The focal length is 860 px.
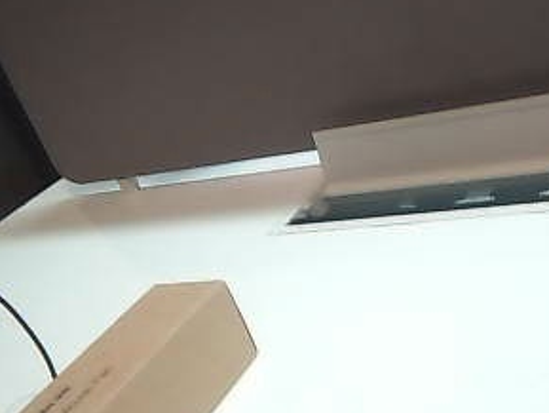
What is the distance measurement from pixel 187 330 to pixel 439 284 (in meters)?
0.19

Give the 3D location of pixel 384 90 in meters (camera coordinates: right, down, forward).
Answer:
(0.105, -0.110, 0.829)

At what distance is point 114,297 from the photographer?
81.2 cm

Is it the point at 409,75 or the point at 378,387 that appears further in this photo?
the point at 409,75

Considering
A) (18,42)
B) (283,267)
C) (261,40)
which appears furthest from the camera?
(18,42)

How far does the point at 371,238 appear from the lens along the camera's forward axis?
2.401 ft

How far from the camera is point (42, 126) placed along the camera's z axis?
109.8 centimetres

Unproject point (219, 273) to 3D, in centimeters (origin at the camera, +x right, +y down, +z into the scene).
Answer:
(-5.0, 6.0, 77.7)

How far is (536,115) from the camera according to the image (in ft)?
2.43

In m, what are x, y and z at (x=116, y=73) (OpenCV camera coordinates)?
(-0.174, -0.146, 0.982)

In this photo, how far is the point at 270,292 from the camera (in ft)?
2.31

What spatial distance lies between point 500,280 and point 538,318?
0.06m

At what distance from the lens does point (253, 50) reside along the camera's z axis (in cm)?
87.4

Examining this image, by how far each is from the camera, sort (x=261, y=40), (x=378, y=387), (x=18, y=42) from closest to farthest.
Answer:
(x=378, y=387)
(x=261, y=40)
(x=18, y=42)

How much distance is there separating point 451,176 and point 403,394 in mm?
319

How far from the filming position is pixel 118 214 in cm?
103.4

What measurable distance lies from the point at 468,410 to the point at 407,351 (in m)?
0.08

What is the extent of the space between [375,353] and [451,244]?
0.461 ft

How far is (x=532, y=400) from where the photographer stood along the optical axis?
1.540 ft

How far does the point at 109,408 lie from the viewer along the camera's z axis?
0.50 meters

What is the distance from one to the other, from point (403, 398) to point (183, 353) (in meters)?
0.15

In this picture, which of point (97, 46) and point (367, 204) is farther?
point (97, 46)

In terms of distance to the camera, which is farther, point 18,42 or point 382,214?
point 18,42
